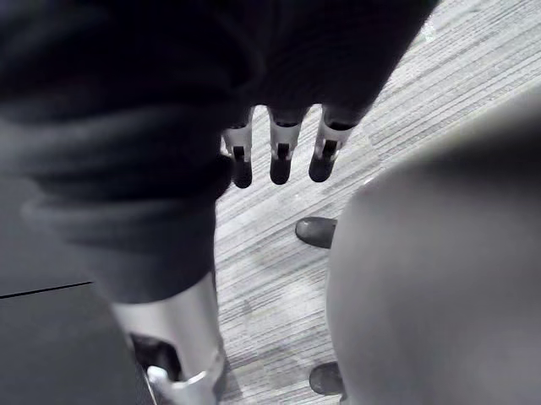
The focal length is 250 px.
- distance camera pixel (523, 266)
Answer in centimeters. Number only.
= 9.1
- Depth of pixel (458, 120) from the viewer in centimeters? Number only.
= 53.2
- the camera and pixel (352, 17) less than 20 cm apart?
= Yes.
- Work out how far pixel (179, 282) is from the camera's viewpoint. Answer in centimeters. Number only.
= 7.6
